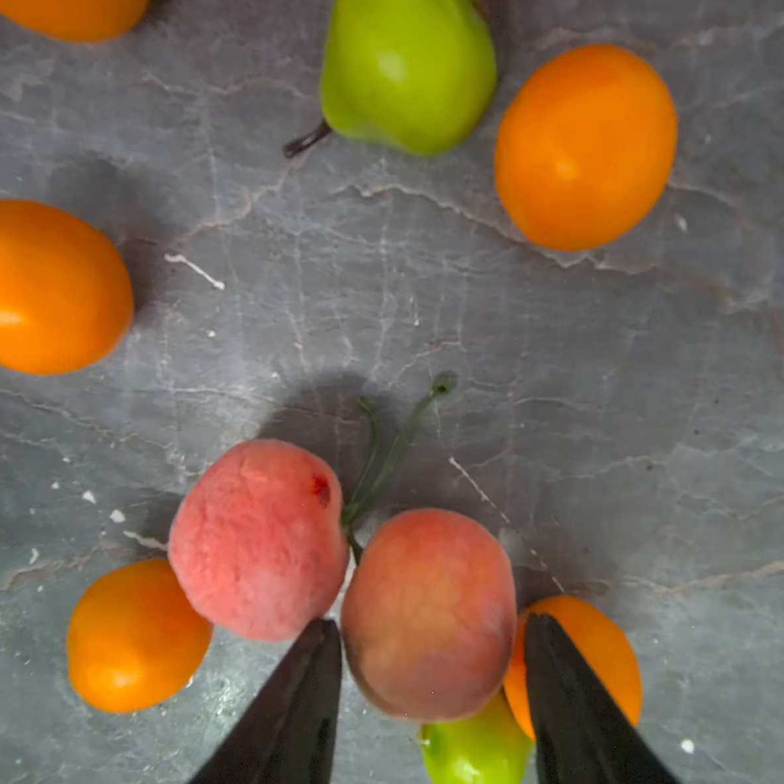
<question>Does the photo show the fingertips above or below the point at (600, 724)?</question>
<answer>above</answer>
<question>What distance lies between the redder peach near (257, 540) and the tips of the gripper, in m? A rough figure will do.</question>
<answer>0.04 m</answer>
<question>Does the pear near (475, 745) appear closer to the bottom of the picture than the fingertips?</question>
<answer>yes</answer>
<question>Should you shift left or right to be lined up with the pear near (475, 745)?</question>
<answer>right</answer>
